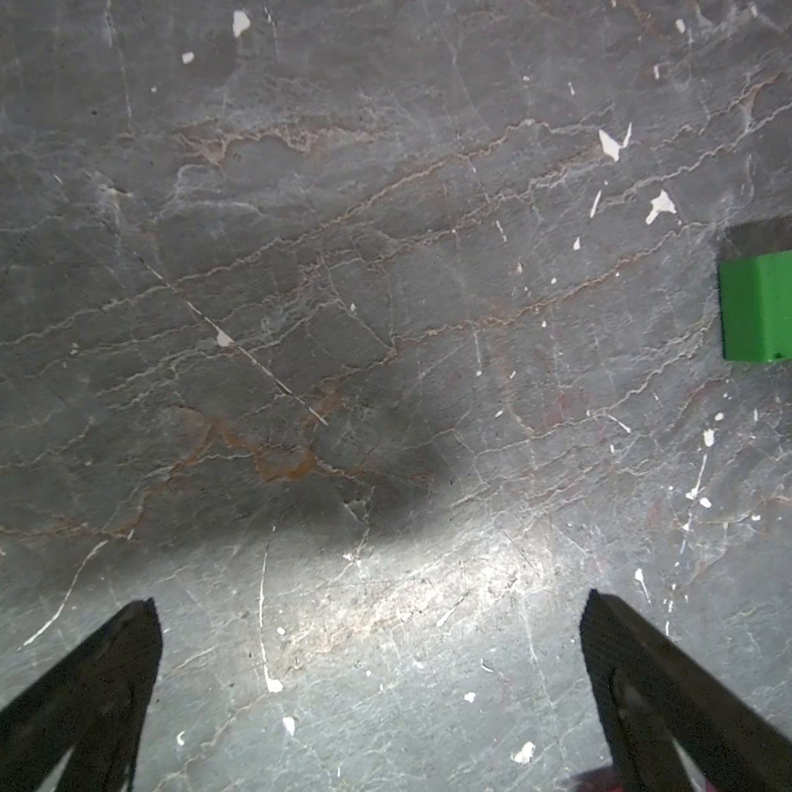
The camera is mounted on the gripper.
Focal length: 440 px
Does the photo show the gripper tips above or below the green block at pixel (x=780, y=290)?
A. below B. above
A
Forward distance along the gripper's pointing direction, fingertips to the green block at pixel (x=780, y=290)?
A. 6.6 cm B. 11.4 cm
A
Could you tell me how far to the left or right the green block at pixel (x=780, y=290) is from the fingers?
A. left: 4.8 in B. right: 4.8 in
B
